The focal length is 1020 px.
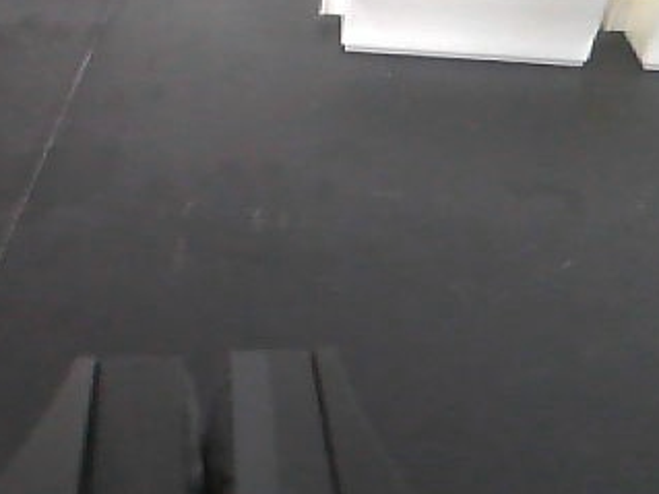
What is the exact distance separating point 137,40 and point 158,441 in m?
0.474

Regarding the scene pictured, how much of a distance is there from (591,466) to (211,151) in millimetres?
211

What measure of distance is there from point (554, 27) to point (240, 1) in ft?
0.591

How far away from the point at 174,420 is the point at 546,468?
246mm

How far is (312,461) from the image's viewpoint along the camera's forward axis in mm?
94

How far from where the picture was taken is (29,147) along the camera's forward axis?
44.4cm

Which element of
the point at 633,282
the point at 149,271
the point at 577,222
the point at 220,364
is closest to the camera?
the point at 220,364

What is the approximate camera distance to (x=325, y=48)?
1.817 ft

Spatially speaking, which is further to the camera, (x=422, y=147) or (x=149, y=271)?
(x=422, y=147)

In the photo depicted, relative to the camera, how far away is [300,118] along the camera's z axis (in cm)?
48.7

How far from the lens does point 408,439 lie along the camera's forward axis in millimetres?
328

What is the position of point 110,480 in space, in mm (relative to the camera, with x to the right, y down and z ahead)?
(-20, 21, 91)

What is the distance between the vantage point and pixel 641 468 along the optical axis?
331mm

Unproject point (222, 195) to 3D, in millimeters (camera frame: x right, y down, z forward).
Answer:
(-45, -22, 427)

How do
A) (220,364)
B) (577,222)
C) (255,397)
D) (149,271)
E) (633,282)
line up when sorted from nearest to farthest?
(255,397)
(220,364)
(149,271)
(633,282)
(577,222)

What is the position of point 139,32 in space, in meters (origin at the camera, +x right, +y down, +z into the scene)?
(-0.105, -0.120, 0.554)

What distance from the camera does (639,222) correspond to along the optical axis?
442 millimetres

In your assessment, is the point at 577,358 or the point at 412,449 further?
the point at 577,358

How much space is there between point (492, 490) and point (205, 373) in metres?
0.101

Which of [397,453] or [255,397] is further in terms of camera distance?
[397,453]

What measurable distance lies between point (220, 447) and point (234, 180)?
34.6 centimetres

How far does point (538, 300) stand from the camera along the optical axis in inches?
15.47

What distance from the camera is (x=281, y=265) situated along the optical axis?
1.289 ft
